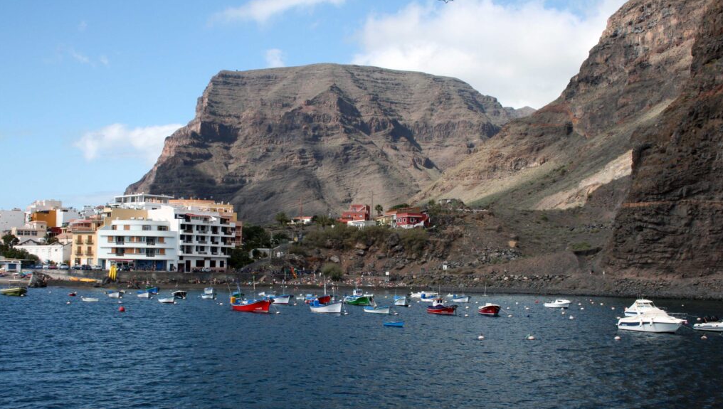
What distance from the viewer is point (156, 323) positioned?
71394mm

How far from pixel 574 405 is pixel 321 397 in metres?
14.1

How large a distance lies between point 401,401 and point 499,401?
5.55 meters

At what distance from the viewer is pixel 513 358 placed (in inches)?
2109

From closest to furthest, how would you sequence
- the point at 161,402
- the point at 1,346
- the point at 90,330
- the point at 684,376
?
the point at 161,402
the point at 684,376
the point at 1,346
the point at 90,330

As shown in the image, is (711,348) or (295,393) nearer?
(295,393)

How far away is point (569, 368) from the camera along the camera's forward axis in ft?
163

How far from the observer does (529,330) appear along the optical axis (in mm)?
70980

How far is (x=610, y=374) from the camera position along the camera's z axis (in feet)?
154

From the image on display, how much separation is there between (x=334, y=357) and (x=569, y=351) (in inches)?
758

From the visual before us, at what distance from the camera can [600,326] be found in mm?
73785

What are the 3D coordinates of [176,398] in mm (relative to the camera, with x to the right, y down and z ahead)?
(-10388, 10894, 39290)

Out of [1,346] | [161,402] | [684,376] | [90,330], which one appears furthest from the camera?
[90,330]

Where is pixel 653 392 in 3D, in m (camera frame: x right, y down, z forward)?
(17.33, 11.20, 41.57)

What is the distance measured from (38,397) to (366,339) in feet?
100

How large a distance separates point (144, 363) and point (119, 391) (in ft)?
28.9

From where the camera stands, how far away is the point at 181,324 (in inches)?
2806

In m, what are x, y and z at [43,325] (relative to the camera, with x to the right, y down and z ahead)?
(-31.12, 11.83, 68.53)

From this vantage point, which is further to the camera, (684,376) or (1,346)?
(1,346)

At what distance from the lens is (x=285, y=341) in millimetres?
61067

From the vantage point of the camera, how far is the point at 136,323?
237ft

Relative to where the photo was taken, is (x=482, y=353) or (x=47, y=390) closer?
(x=47, y=390)

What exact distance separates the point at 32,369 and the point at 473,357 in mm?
31366
